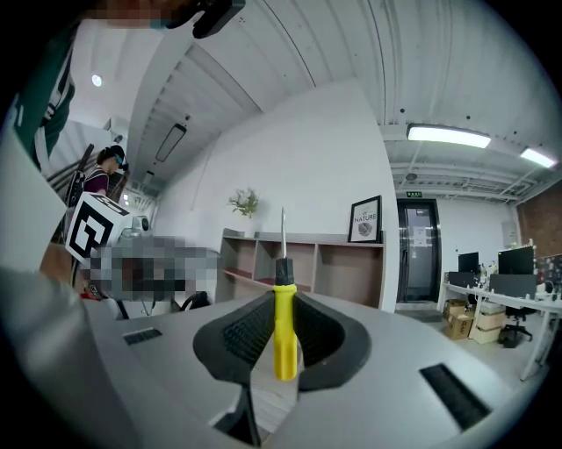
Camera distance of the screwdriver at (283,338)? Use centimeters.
The screwdriver at (283,338) lies at roughly 9.6 cm from the camera.
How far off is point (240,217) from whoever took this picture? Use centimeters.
The z-distance from the camera to point (240,217) is 98.6 cm.
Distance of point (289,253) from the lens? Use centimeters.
Point (289,253) appears at a camera distance of 72.4 cm.
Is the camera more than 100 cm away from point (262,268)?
no
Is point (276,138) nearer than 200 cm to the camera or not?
yes
